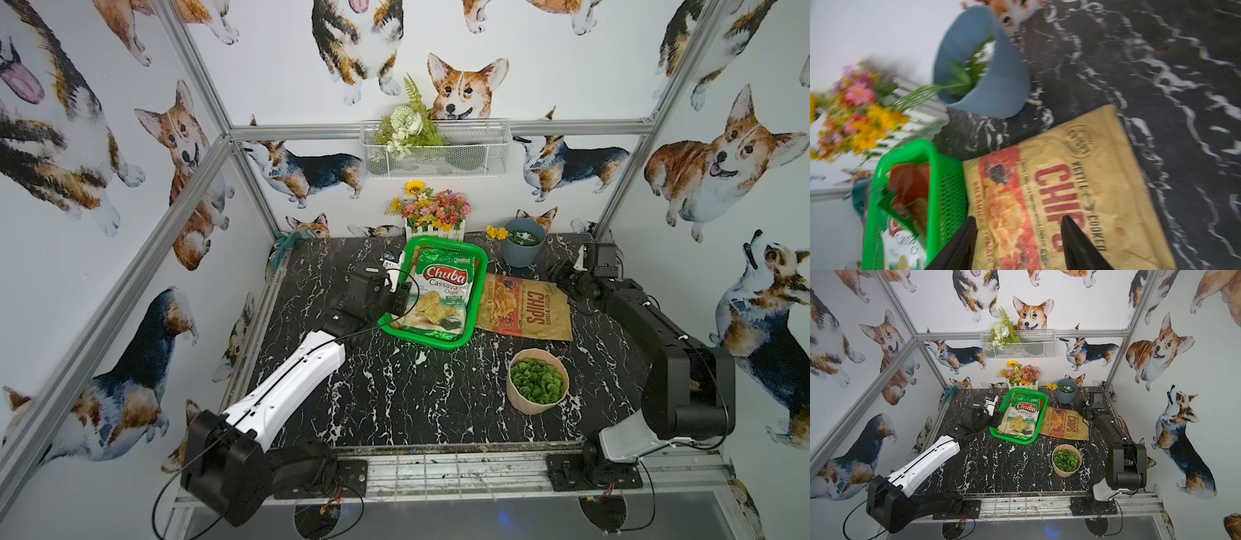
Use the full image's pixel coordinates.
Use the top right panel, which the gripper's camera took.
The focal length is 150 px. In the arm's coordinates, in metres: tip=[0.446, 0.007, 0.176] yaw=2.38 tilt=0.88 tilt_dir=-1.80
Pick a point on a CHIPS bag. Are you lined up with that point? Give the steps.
CHIPS bag: pixel (1078, 187)
Going straight down, the gripper lands at: (1073, 199)
Gap right in the picture ≈ 0.008 m
Gap up in the picture ≈ 0.016 m
Picture right, in the arm's axes = (cos(yaw), sin(yaw)) = (cos(2.38), sin(2.38)) = (-0.724, 0.690)
Picture up, in the arm's axes = (-sin(yaw), cos(yaw)) = (-0.690, -0.724)
Move = gap right * picture right + gap up * picture up = 0.008 * (-0.724, 0.690) + 0.016 * (-0.690, -0.724) = (-0.017, -0.006) m
Goal = tip + move = (0.446, 0.007) + (-0.017, -0.006) = (0.429, 0.001) m
Length of the move = sqrt((-0.017)^2 + (-0.006)^2) = 0.018 m
Lined up (within 0.02 m)? 0.018 < 0.02, so yes
